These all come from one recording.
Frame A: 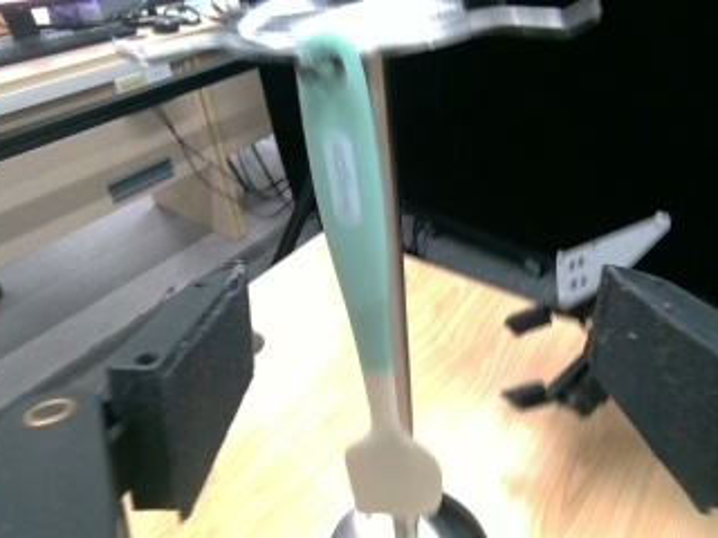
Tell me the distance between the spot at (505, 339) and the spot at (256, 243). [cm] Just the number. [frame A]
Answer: 145.0
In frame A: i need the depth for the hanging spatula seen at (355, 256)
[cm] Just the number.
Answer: 12.9
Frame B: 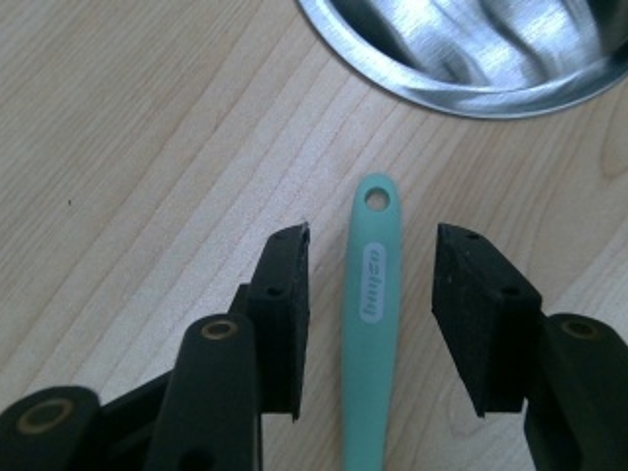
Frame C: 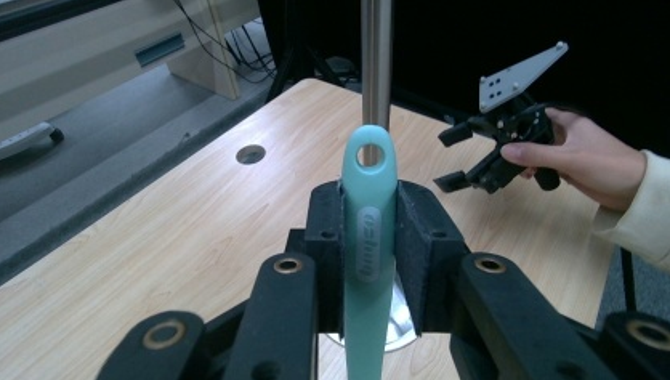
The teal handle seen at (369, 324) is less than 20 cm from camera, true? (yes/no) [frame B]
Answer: Yes.
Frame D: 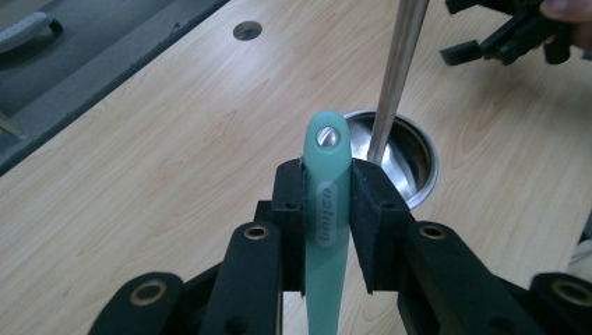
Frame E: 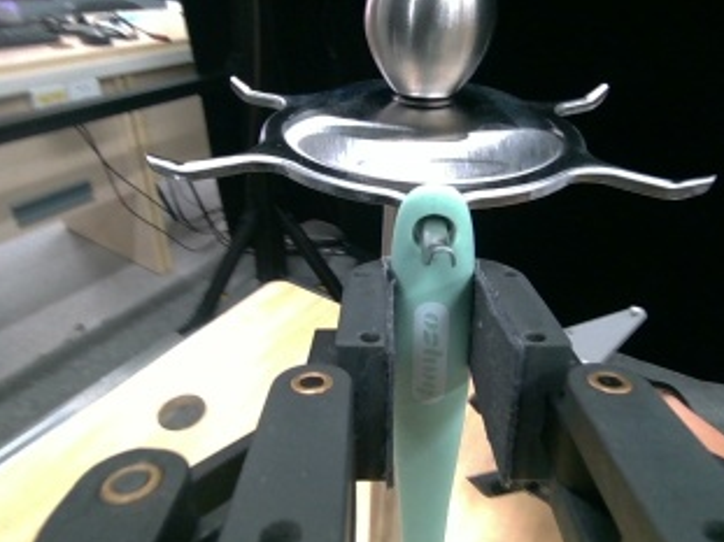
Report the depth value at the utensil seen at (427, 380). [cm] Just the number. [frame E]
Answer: 11.4
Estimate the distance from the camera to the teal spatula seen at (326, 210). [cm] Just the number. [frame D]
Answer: 10.7
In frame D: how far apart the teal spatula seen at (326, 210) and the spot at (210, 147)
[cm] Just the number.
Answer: 31.5
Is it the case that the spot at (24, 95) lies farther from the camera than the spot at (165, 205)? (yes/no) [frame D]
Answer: Yes.
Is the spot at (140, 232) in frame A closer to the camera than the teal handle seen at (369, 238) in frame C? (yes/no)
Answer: No.
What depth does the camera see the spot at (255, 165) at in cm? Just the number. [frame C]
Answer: 56.2
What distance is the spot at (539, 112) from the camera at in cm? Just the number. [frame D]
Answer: 37.2
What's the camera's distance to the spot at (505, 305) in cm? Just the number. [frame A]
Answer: 59.9
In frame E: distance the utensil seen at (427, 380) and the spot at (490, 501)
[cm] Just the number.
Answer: 41.1
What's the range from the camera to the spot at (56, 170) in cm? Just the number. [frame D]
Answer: 40.0
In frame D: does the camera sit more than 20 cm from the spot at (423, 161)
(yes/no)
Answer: Yes.
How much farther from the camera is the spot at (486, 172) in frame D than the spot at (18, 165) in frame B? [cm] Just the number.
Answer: 19.7
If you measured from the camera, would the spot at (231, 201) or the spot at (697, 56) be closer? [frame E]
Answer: spot at (697, 56)
